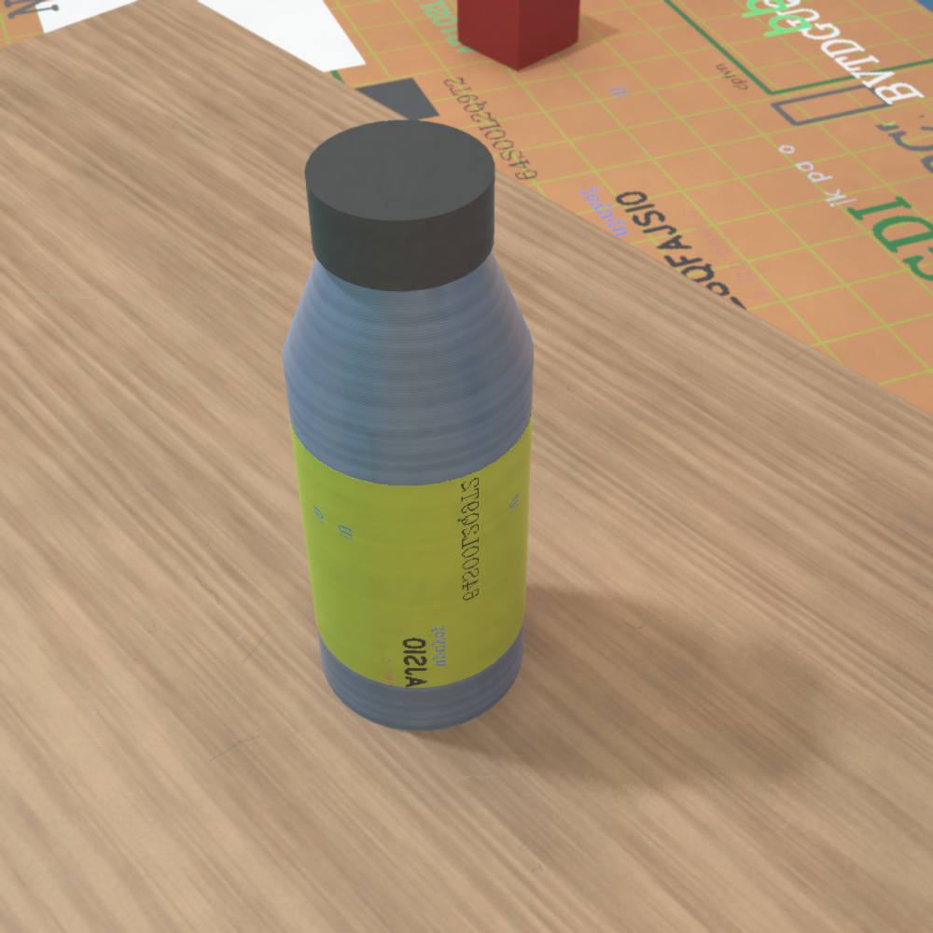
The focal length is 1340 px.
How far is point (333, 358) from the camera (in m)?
0.220
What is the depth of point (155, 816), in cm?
26.4
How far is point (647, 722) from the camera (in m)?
0.280
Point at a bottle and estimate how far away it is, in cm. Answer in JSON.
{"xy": [411, 426], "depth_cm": 22.0}
